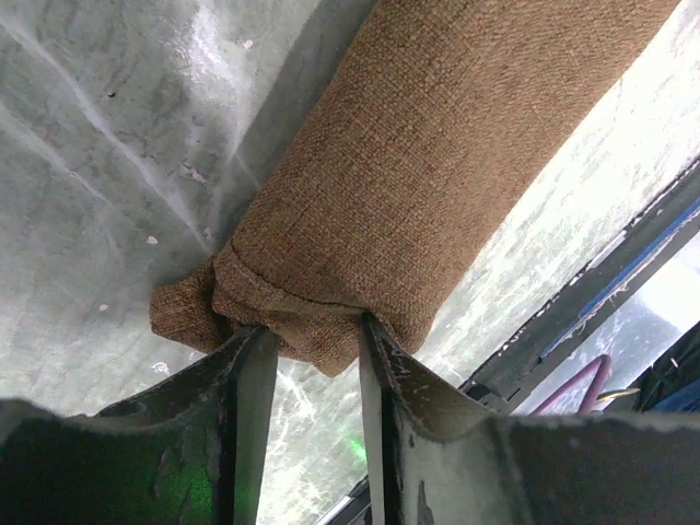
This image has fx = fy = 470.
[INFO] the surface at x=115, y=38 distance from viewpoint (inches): 3.4
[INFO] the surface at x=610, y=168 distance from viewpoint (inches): 9.3
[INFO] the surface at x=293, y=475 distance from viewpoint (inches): 9.9
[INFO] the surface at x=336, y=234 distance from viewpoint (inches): 5.0
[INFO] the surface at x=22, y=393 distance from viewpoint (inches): 4.8
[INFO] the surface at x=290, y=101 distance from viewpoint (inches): 4.5
